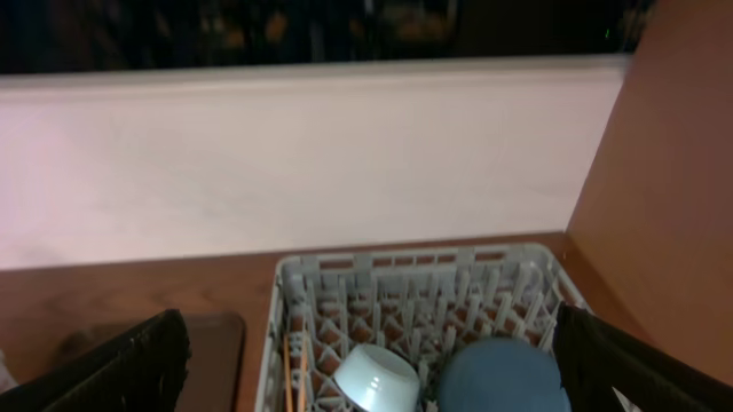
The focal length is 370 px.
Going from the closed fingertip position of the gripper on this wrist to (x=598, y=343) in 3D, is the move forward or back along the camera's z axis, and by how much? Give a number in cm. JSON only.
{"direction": "back", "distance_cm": 2.0}

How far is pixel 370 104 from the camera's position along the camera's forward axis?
2.130ft

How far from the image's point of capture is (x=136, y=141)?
64.6 centimetres

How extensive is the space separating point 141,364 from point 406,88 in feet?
2.032

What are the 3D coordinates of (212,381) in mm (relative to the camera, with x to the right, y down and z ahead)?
(-236, 278, 577)

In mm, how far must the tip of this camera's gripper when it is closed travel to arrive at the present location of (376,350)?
456

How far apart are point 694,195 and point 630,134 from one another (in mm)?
159

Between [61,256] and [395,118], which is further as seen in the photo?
[61,256]

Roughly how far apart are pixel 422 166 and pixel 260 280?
39.6 cm

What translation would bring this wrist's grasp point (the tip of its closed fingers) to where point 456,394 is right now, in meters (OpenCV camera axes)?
(0.119, 0.206, 0.374)

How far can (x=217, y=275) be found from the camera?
76.2 cm

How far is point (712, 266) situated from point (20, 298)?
1.175m

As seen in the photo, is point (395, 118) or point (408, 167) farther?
point (408, 167)

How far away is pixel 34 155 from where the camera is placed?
643mm

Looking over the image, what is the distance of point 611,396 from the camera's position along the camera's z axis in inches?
2.75

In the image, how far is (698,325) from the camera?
1.784ft

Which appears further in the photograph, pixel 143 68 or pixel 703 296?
pixel 143 68

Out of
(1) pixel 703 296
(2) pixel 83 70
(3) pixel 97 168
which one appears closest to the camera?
(1) pixel 703 296

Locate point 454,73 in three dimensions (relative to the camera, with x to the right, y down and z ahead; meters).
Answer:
(0.156, -0.223, 0.634)

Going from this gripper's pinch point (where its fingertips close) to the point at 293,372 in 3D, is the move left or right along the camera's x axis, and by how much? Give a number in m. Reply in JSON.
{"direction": "left", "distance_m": 0.108}

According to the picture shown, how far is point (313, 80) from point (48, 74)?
0.430 meters

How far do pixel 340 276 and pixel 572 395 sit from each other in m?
0.623

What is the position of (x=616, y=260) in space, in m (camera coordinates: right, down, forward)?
(0.483, 0.107, 0.701)

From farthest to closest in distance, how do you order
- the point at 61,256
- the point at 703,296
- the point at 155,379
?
1. the point at 61,256
2. the point at 703,296
3. the point at 155,379

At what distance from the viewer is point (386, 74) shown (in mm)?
627

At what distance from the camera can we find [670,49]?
571mm

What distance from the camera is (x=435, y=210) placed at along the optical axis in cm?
79.2
